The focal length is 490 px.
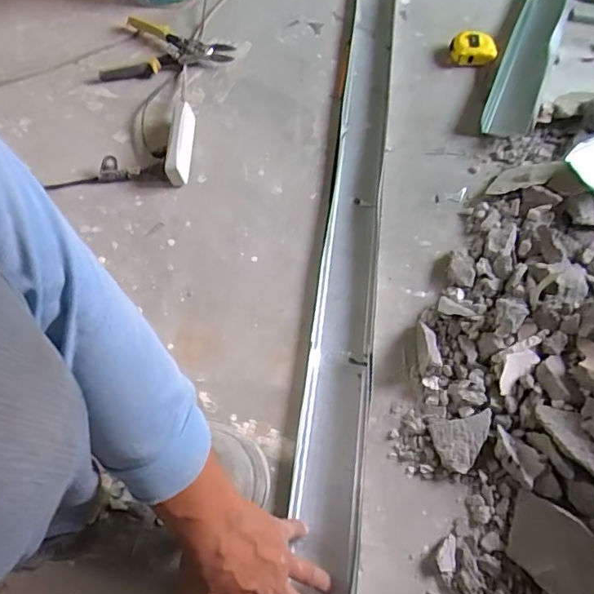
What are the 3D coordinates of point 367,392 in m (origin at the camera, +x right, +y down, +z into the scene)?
(0.086, 0.117, 0.605)

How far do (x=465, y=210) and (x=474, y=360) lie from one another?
0.821 ft

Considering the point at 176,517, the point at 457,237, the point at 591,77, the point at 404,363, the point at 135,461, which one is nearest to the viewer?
the point at 135,461

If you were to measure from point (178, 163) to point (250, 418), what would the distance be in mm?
404

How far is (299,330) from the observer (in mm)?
635

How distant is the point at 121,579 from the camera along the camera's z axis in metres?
0.501

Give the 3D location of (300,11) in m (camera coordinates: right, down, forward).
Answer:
(0.007, -0.562, 0.962)

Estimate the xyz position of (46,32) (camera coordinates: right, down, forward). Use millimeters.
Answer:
(-478, -504, 926)

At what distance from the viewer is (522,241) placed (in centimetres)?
68.1

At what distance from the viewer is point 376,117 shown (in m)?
0.841

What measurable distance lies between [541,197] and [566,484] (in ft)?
1.264

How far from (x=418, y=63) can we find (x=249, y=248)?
50.8cm

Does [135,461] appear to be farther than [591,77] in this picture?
No

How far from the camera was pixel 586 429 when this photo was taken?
526 millimetres

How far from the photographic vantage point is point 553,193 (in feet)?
2.336

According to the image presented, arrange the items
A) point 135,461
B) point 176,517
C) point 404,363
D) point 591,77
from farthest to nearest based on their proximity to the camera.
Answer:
point 591,77
point 404,363
point 176,517
point 135,461

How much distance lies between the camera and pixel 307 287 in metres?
0.668

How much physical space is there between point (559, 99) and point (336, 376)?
0.599 meters

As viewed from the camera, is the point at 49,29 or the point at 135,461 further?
the point at 49,29

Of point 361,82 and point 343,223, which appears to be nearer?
point 343,223

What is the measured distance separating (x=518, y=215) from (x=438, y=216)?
0.109 metres

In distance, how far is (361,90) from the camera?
88.0 cm

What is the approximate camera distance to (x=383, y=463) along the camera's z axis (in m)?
0.563
